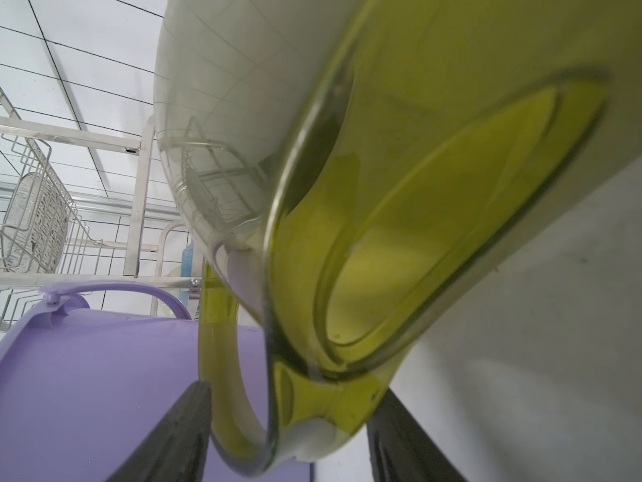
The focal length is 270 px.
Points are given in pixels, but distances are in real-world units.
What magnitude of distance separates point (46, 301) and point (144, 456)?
16.3 centimetres

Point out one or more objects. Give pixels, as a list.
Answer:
- watering can (413, 209)

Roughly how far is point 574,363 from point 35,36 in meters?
0.613

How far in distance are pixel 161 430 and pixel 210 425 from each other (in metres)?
0.032

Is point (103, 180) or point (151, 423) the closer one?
point (151, 423)

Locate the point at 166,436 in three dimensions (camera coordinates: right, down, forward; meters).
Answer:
(-0.039, 0.046, 0.064)

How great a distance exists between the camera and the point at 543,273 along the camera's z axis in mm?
82

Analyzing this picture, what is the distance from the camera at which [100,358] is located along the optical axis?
0.481ft

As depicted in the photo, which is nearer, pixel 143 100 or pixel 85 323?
pixel 85 323

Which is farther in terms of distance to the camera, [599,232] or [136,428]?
[136,428]

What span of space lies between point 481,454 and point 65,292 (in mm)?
236

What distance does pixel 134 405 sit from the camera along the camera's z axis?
0.138 metres

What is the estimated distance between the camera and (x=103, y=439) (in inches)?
4.83

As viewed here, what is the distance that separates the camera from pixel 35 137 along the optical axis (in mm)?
311

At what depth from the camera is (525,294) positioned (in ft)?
0.278

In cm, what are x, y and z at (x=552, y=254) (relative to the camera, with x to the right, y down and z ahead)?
(6.1, 0.3, 8.0)

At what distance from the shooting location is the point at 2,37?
1.068ft

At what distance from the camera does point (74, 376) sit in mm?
132
